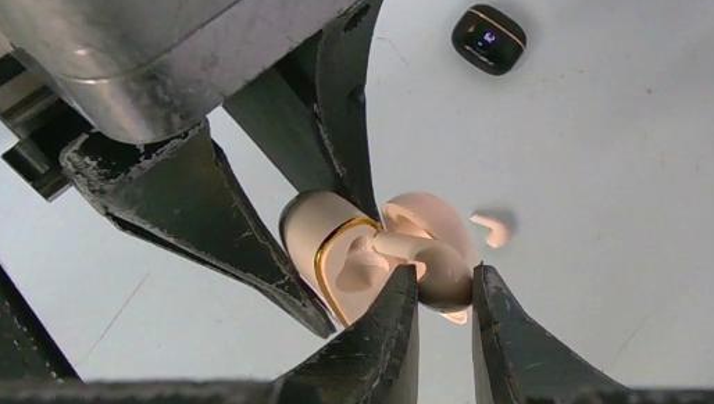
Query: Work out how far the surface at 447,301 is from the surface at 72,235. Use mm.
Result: ~367mm.
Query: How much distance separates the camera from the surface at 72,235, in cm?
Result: ~44.2cm.
